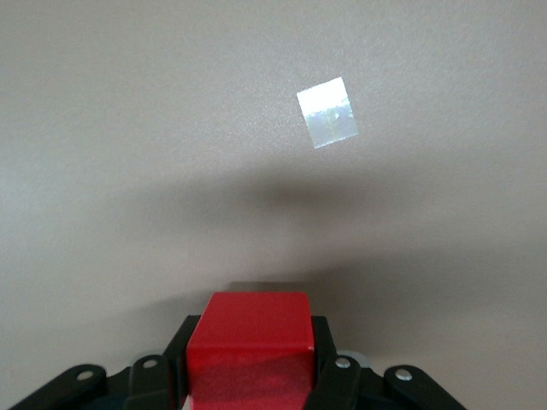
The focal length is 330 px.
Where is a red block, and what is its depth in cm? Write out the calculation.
Location: (249, 350)
Opposite edges: (186, 351), (313, 351)
Size in pixels = 313 − 186 = 127 px
Physical size ≈ 4.8 cm
Distance = focal length × physical size / size in pixels = 330 × 4.8 / 127 = 12.5 cm
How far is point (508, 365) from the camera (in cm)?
18.4
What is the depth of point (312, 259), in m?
0.182
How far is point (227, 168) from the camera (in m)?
0.176
